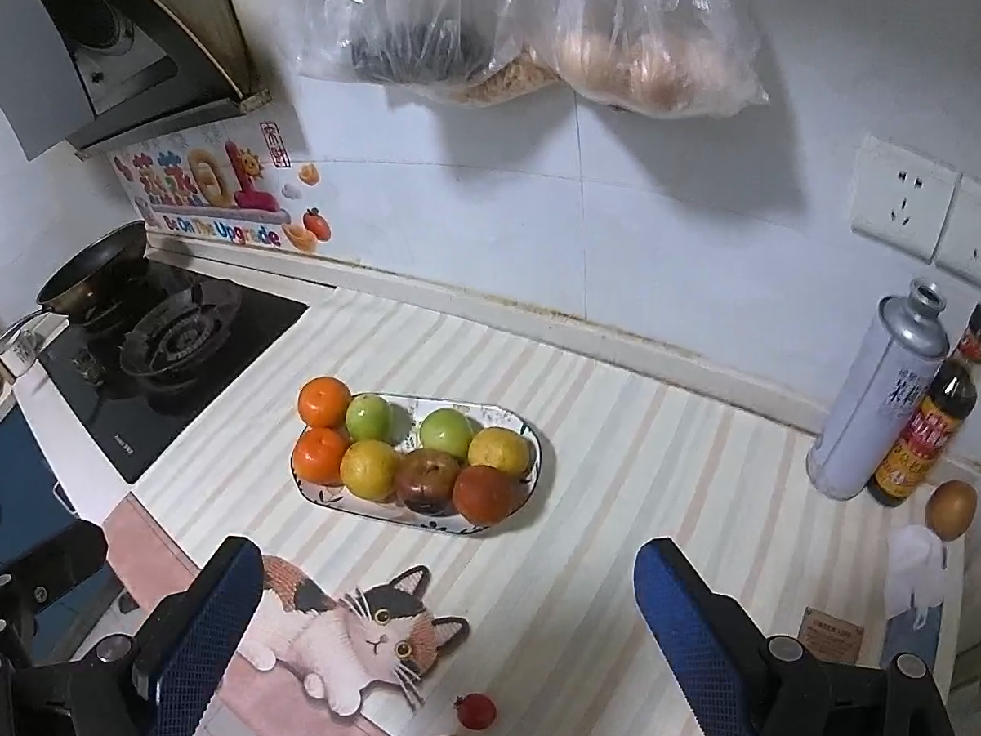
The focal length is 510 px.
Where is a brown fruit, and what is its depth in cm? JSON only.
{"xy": [488, 496], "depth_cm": 43.6}
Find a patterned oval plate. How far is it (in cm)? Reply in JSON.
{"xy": [407, 411], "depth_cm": 58.9}
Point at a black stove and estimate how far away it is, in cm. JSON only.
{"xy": [139, 367], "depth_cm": 74.4}
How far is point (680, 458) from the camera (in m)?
0.496
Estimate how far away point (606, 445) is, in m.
0.527
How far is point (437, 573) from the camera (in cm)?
46.7
